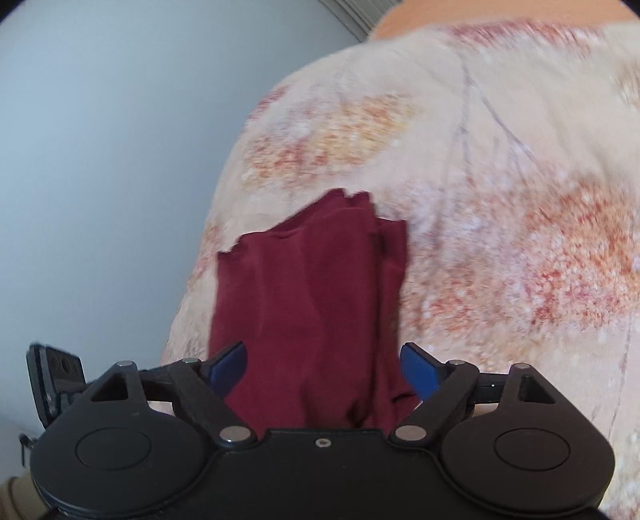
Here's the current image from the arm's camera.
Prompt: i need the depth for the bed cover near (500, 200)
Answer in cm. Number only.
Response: 19.4

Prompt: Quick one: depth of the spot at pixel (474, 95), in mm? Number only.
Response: 239

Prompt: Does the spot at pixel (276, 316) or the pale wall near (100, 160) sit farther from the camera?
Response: pale wall near (100, 160)

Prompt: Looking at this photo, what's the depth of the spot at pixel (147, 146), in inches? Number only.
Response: 41.9

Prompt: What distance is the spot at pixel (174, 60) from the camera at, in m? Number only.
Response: 1.045

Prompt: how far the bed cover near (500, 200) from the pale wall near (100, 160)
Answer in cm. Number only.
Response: 137.7

